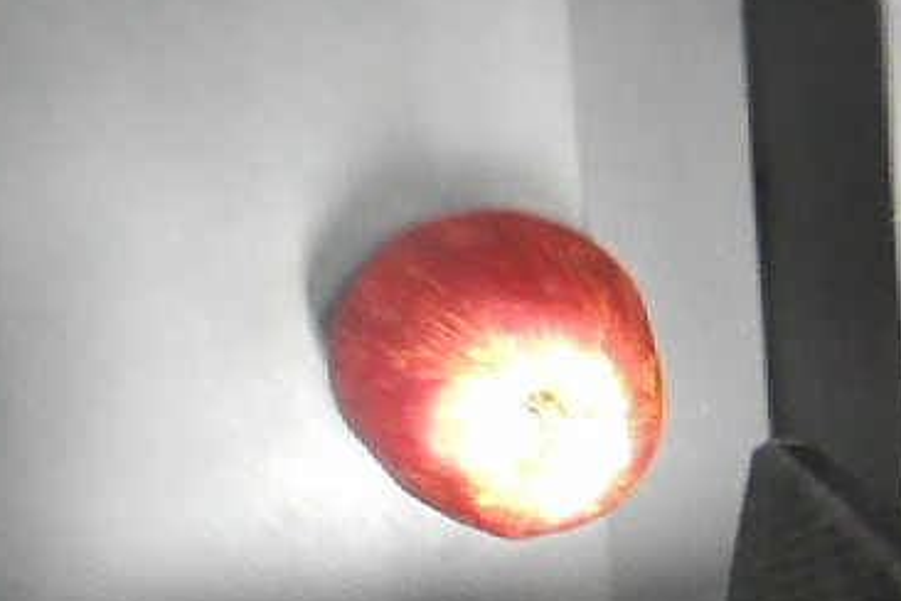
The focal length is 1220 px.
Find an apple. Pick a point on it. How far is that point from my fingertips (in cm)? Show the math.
Where the fingertips would meet: pixel (369, 528), depth: about 12.0 cm
Apple: pixel (496, 373), depth: about 23.9 cm
Ahead = object depth - fingertip depth = 23.9 - 12.0 = 11.9 cm
Right of the fingertips: about 2.5 cm
Down from the fingertips: about -0.1 cm
Straight-line distance = sqrt(ahead^2 + right^2 + down^2) = sqrt(11.9^2 + 2.5^2 + (-0.1)^2) = 12.2 cm
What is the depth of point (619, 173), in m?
0.316
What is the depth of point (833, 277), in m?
0.284
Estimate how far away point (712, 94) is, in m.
0.315
